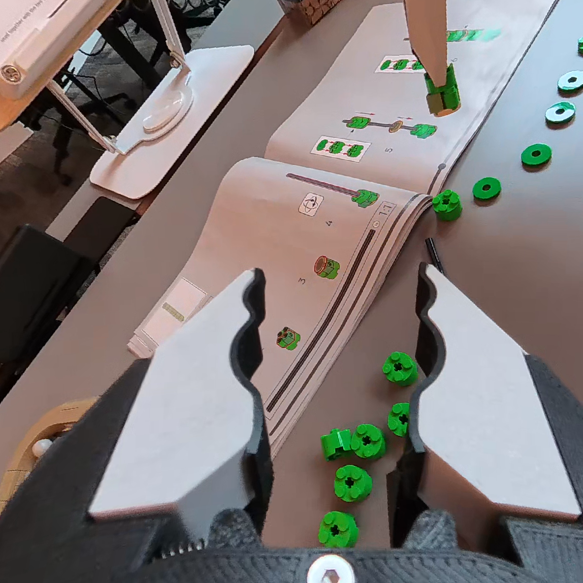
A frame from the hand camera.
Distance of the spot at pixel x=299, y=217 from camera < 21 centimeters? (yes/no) No.
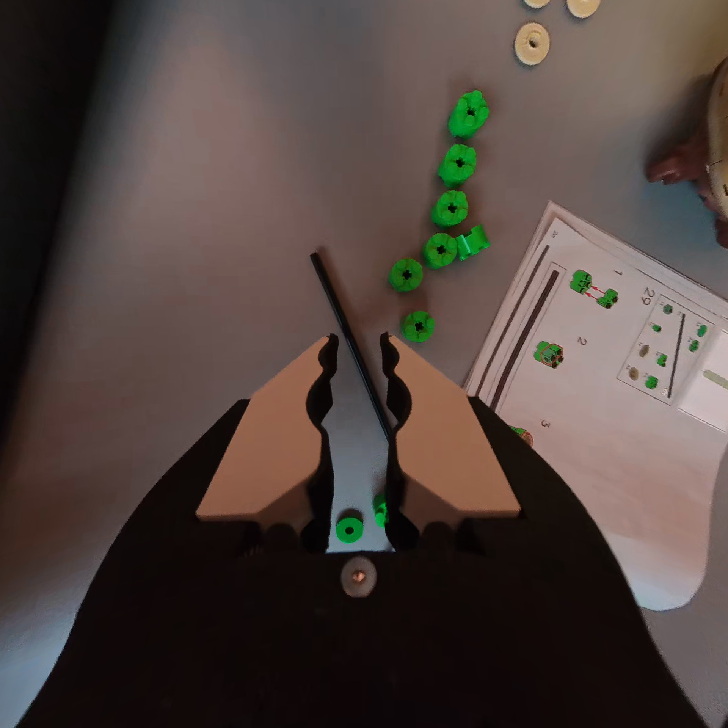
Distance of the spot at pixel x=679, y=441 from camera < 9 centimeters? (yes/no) No.
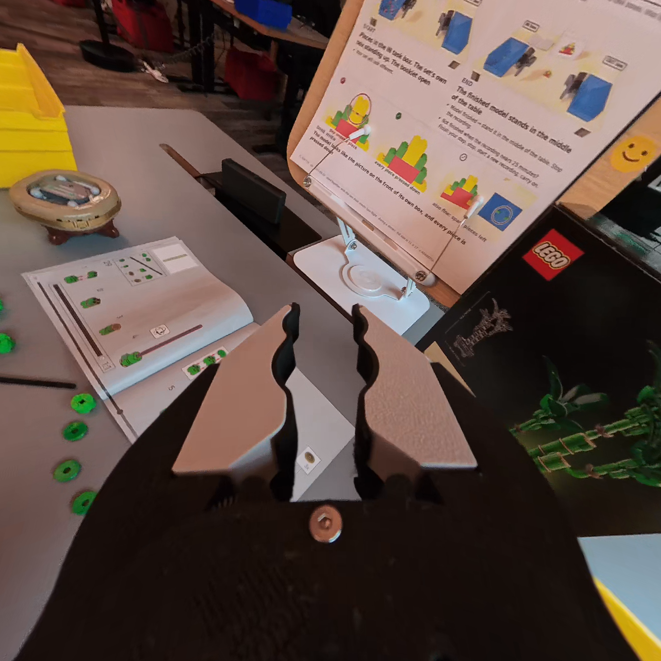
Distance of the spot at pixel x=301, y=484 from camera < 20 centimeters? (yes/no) No.
